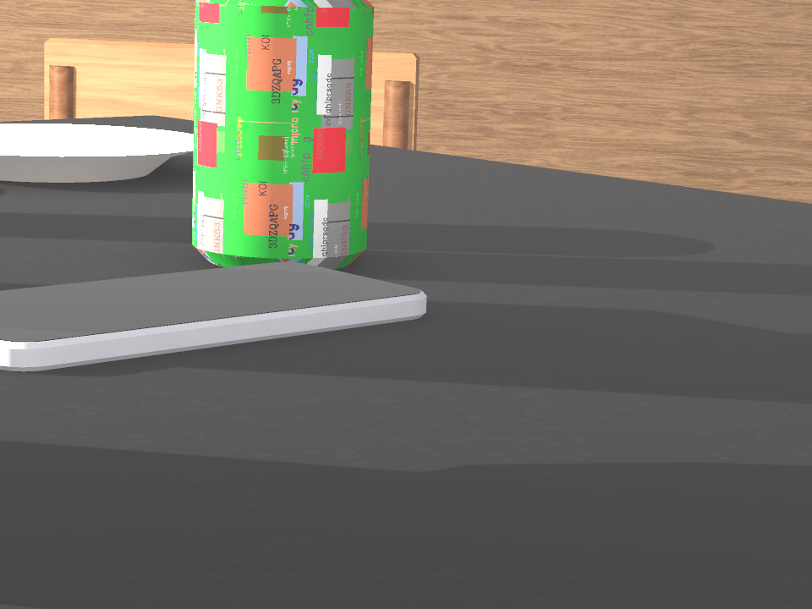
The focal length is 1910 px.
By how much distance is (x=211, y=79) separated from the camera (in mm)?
682

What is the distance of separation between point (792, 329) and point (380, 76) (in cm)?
148.6

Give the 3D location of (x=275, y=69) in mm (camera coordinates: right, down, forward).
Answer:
(-46, -83, 670)

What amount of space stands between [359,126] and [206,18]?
0.067 meters

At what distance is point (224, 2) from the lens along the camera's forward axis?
673 mm

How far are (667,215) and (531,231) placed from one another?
96 mm

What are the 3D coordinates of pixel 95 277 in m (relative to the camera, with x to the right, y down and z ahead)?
(-0.109, -0.010, 0.667)

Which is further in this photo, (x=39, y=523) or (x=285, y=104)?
(x=285, y=104)

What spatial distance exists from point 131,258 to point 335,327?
15.0 centimetres

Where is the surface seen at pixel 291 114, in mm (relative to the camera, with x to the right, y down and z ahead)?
(-41, -67, 674)

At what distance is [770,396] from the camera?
20.36 inches

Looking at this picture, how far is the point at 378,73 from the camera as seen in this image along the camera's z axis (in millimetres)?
2070

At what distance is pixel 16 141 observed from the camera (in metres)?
1.023

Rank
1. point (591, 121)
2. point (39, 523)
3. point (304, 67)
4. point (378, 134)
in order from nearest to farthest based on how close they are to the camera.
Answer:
point (39, 523)
point (304, 67)
point (378, 134)
point (591, 121)

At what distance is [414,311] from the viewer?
23.87 inches

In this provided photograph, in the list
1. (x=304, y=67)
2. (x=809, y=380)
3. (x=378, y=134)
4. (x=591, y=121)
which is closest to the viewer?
(x=809, y=380)

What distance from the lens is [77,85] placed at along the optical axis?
2.127m

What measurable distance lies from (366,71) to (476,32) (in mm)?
2310

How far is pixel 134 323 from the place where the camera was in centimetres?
54.4

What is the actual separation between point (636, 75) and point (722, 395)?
247.3 centimetres

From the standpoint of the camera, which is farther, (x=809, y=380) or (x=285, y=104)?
(x=285, y=104)

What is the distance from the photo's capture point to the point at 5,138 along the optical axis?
1024 millimetres

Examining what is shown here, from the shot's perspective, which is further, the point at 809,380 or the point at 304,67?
the point at 304,67
